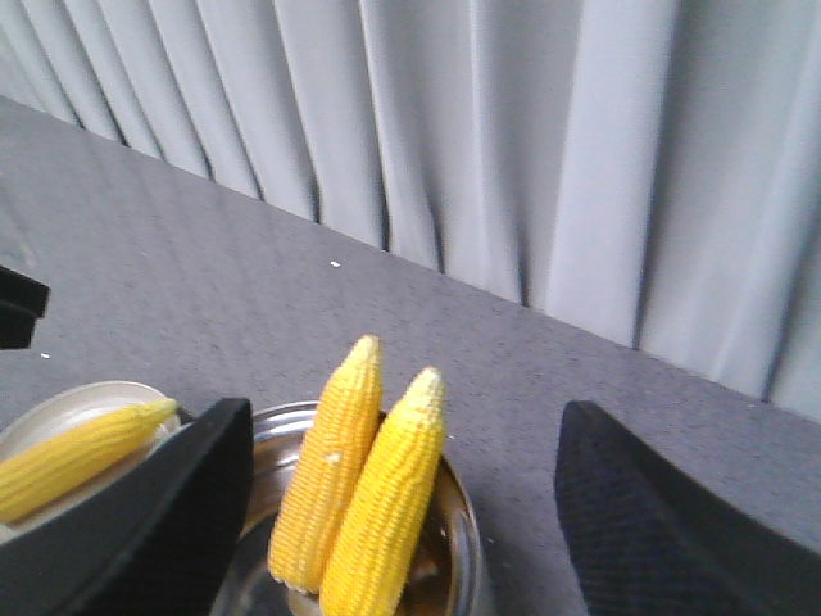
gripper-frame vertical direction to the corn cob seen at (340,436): down
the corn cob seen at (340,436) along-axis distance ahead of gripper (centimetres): 25.7
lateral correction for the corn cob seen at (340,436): left
